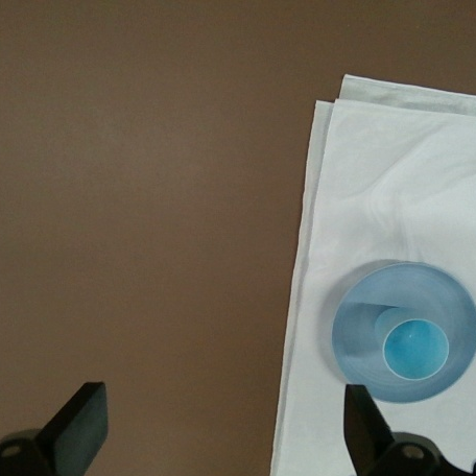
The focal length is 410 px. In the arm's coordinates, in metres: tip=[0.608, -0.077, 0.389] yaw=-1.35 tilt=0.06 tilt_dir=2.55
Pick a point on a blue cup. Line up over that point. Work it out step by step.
Blue cup: at (415, 349)
Spot straight below the gripper: (256, 263)
Gap right in the picture ≈ 0.205 m
Gap up in the picture ≈ -0.111 m
Picture right, in the arm's axes = (cos(yaw), sin(yaw)) = (cos(-1.35), sin(-1.35)) = (0.219, -0.976)
Picture up, in the arm's axes = (-sin(yaw), cos(yaw)) = (0.976, 0.219)
Move = gap right × picture right + gap up × picture up = 0.205 × (0.219, -0.976) + (-0.111) × (0.976, 0.219) = (-0.063, -0.224) m
Target = tip + move = (0.608, -0.077) + (-0.063, -0.224) = (0.545, -0.301) m
Length of the move = √((-0.063)² + (-0.224)²) = 0.233 m
Lined up already (within 0.02 m)? 0.233 ≥ 0.02, so no
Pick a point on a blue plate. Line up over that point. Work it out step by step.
Blue plate: at (361, 325)
Spot straight below the gripper: (256, 263)
Gap right in the picture ≈ 0.143 m
Gap up in the picture ≈ -0.088 m
Picture right, in the arm's axes = (cos(yaw), sin(yaw)) = (cos(-1.35), sin(-1.35)) = (0.219, -0.976)
Picture up, in the arm's axes = (-sin(yaw), cos(yaw)) = (0.976, 0.219)
Move = gap right × picture right + gap up × picture up = 0.143 × (0.219, -0.976) + (-0.088) × (0.976, 0.219) = (-0.055, -0.159) m
Target = tip + move = (0.608, -0.077) + (-0.055, -0.159) = (0.553, -0.236) m
Length of the move = √((-0.055)² + (-0.159)²) = 0.168 m
Lined up already (within 0.02 m)? 0.168 ≥ 0.02, so no
